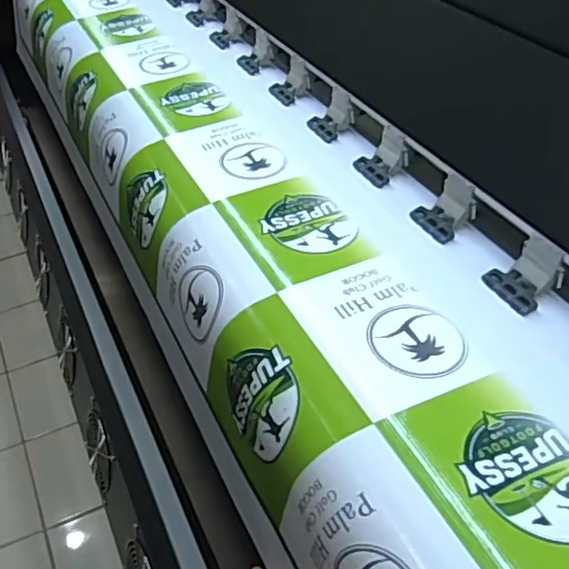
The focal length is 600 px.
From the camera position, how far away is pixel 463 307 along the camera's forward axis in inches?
29.99

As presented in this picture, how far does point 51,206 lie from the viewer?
111.0cm

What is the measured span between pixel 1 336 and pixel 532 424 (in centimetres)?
196.8

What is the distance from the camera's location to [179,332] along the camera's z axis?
2.793 feet

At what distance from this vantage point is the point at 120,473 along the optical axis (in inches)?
29.76

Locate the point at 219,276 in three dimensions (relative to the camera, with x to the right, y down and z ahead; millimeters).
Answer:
(-93, -9, 784)

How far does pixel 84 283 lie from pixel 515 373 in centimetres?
64.4

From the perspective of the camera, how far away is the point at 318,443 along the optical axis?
624mm

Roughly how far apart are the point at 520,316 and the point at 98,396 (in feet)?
1.82

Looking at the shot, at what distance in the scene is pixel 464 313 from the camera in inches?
29.85

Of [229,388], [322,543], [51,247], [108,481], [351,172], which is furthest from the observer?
[51,247]

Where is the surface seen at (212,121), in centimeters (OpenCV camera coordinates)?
(-13.4, -28.2, 104.1)

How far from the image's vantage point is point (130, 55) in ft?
4.11

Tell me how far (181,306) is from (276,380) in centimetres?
22.2

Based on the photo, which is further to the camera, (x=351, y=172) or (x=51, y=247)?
(x=51, y=247)

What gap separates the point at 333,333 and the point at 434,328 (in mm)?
110

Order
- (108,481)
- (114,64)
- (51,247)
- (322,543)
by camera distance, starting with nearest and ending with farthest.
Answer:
(322,543) → (108,481) → (51,247) → (114,64)

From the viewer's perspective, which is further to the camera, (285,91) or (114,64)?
(114,64)

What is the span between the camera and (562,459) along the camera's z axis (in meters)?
0.59

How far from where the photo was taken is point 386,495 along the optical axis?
563 millimetres

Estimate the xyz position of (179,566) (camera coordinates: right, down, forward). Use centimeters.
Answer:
(-12.2, 31.5, 64.8)

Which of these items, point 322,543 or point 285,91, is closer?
point 322,543

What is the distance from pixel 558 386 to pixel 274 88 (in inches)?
27.73
